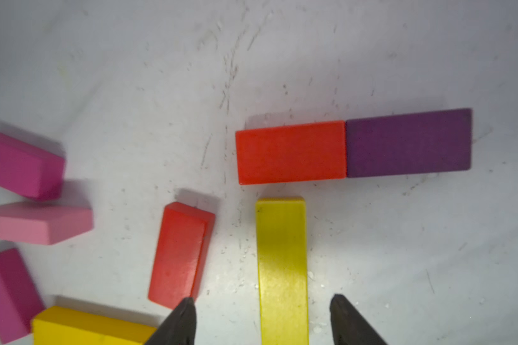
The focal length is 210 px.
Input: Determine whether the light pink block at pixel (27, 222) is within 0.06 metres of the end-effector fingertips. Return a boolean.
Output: false
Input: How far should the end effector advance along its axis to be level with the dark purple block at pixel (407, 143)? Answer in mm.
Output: The dark purple block at pixel (407, 143): 45 millimetres.
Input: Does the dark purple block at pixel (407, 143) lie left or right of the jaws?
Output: For the dark purple block at pixel (407, 143), it's right.
